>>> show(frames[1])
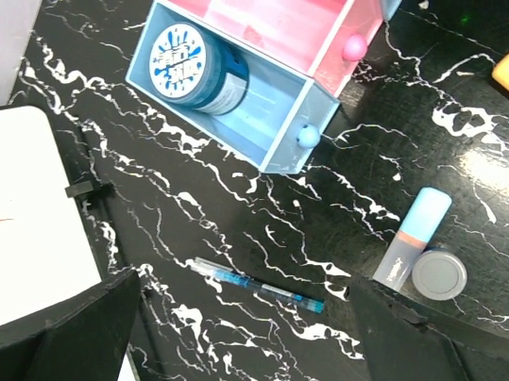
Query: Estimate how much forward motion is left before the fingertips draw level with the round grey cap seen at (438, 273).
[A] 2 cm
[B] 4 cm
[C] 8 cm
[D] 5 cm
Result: D
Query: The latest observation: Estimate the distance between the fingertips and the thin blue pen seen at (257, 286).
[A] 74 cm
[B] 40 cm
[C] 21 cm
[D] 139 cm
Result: C
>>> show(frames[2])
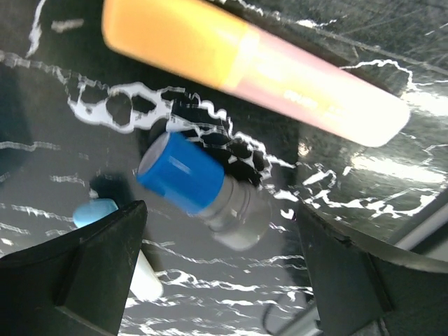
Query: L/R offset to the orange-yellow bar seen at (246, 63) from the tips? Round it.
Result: Right: 1 cm
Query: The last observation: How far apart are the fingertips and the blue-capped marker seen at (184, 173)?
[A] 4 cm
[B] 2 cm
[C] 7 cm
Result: A
